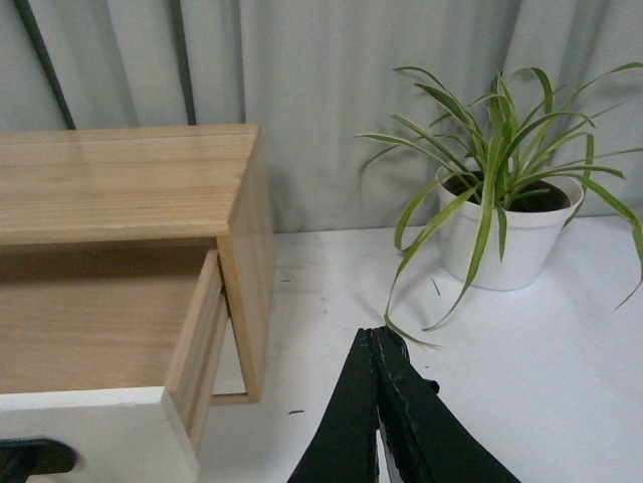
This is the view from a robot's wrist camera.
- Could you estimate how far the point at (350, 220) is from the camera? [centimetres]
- 70.5 centimetres.
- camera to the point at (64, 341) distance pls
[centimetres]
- 30.8 centimetres.
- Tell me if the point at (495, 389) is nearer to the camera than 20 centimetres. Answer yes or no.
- No.
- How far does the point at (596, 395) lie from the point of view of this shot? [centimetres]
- 42.0 centimetres.
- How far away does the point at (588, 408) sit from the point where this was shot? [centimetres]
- 40.8 centimetres.
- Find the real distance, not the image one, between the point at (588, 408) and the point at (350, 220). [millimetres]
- 428 millimetres.
